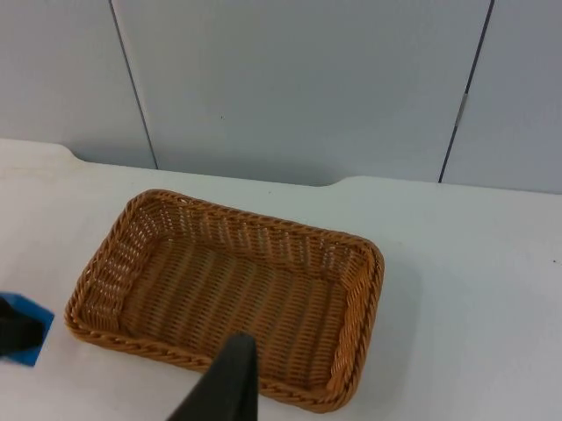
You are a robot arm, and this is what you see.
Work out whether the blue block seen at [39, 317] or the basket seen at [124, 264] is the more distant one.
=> the basket
